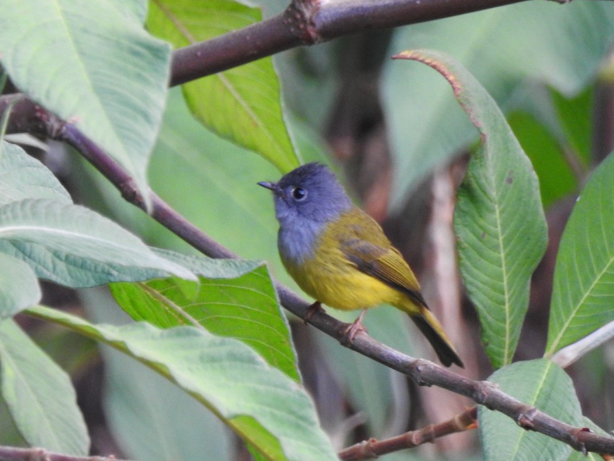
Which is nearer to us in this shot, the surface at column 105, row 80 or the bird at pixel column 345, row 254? The surface at column 105, row 80
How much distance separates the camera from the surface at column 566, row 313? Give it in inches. Roughly 14.9 in
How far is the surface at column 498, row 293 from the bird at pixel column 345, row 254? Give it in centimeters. Roughly 25.2 cm
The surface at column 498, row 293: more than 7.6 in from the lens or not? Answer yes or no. Yes
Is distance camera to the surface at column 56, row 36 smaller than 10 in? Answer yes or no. No
